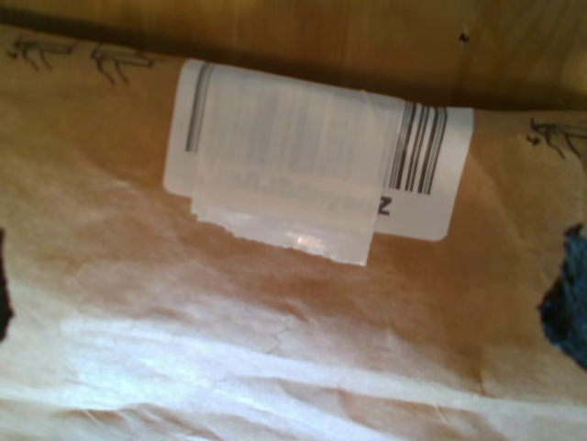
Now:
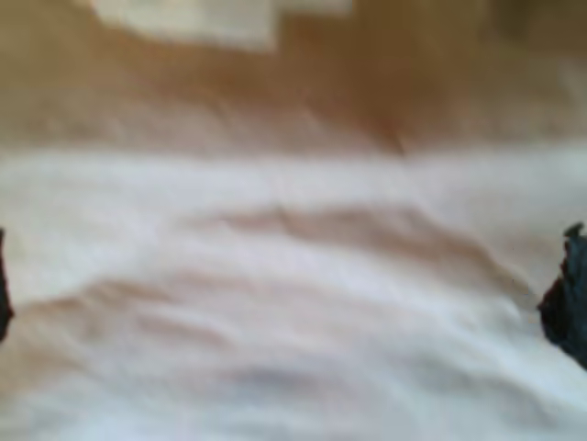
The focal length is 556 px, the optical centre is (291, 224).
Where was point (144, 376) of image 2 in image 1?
out of view
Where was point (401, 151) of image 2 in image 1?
[480, 386]
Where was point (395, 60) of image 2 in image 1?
[490, 311]
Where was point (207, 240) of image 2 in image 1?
[259, 396]
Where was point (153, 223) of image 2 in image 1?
[208, 378]
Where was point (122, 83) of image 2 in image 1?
[209, 281]
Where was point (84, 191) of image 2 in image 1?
[148, 350]
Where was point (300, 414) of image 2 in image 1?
out of view
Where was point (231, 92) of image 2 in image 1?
[317, 307]
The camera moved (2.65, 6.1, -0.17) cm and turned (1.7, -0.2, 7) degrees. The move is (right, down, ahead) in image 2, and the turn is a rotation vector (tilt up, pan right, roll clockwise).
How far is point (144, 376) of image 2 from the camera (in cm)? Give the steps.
In image 1: out of view, so can't triangulate
Depth by eye ~ 25.7 cm
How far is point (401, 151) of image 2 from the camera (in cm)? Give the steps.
In image 1: (480, 386)
Lens distortion: small
Without the rotation = (480, 386) rotated by (-1.7, 0.2, -7) degrees = (503, 380)
Parallax in y = 380 - 151 = 229 px
Pixels from centre = 380 - 224 = 156 px
Depth = (focal length * move down - pixels from centre * move ahead) / parallax = (556 * 6.1 - 156 * (-0.17)) / 229 = (3391.6 - (-26.52)) / 229 = 3418.12 / 229 = 14.9 cm
